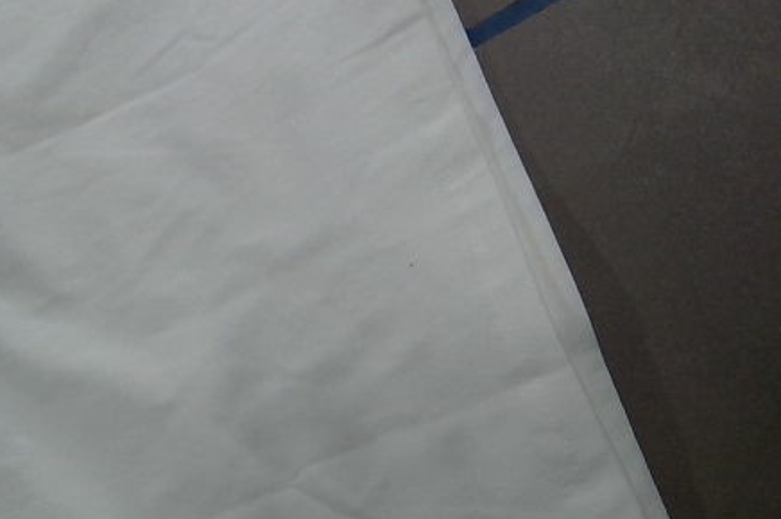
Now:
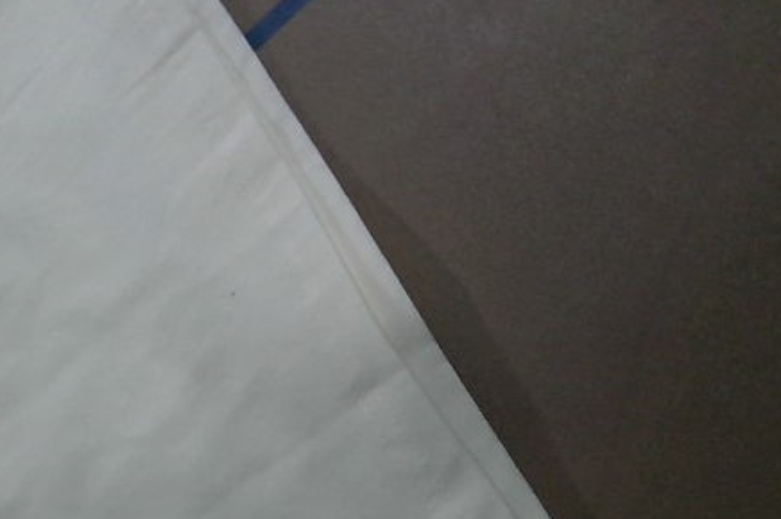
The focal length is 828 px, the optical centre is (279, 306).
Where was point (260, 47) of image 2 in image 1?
[479, 45]
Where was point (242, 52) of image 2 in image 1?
[462, 47]
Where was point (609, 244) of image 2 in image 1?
out of view
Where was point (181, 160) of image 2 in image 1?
[383, 133]
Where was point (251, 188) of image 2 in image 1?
[447, 174]
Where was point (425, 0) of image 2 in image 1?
[651, 38]
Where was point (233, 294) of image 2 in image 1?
[411, 265]
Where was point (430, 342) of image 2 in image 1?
[592, 348]
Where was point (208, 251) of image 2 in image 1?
[394, 221]
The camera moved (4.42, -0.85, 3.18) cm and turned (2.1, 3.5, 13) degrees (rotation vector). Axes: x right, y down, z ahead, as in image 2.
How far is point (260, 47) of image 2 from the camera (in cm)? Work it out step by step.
In image 1: (479, 45)
Lens distortion: small
Corrected for the turn = (479, 45) rotated by (-2.1, -3.5, -13) degrees = (366, 49)
Disparity in x = 366 - 260 = 106 px
Pixels from centre = 366 - 279 = 87 px
Depth = (focal length × move right - pixels from centre × move ahead) / disparity = (828 × 4.42 - 87 × 3.18) / 106 = (3659.76 - 276.66) / 106 = 3383.1 / 106 = 31.9 cm
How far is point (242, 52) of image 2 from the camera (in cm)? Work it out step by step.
In image 1: (462, 47)
Lens distortion: small
Corrected for the turn = (462, 47) rotated by (-2.1, -3.5, -13) degrees = (350, 54)
Disparity in x = 350 - 242 = 108 px
Pixels from centre = 350 - 279 = 71 px
Depth = (focal length × move right - pixels from centre × move ahead) / disparity = (828 × 4.42 - 71 × 3.18) / 108 = (3659.76 - 225.78) / 108 = 3433.98 / 108 = 31.8 cm
